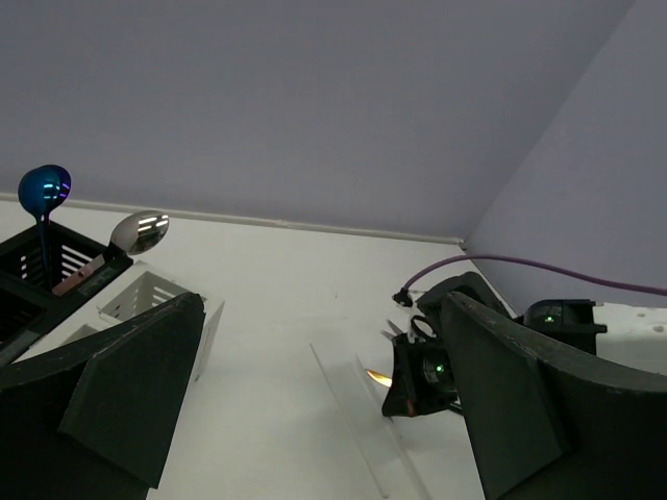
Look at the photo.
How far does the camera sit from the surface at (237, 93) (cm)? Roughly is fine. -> About 67 centimeters
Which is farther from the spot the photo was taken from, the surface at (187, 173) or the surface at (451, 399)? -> The surface at (187, 173)
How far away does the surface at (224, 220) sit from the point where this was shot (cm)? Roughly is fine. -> About 80 centimeters
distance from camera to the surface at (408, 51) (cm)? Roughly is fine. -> About 72 centimeters
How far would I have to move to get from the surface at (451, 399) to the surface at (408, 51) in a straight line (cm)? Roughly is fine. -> About 58 centimeters
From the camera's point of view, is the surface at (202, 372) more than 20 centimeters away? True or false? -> True
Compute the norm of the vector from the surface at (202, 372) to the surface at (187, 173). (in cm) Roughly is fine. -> About 38 centimeters
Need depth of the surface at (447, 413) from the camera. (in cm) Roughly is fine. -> About 62 centimeters
